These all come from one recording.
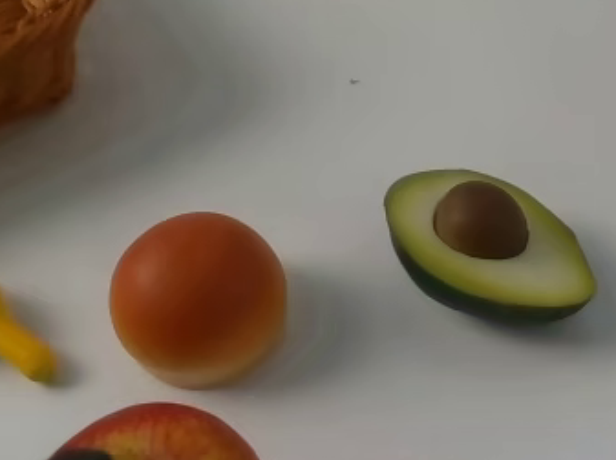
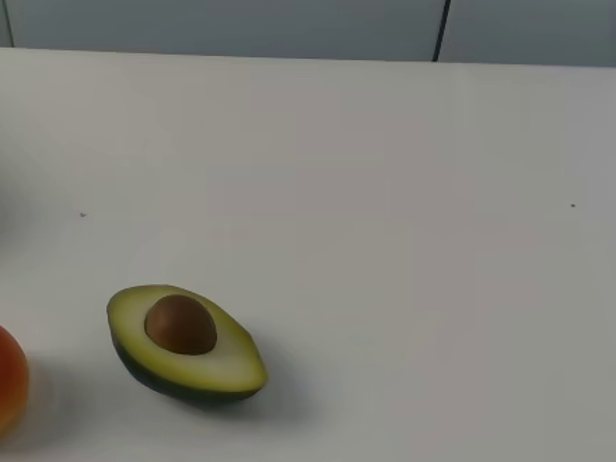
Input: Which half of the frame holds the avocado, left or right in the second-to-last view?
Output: right
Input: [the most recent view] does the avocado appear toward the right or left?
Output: left
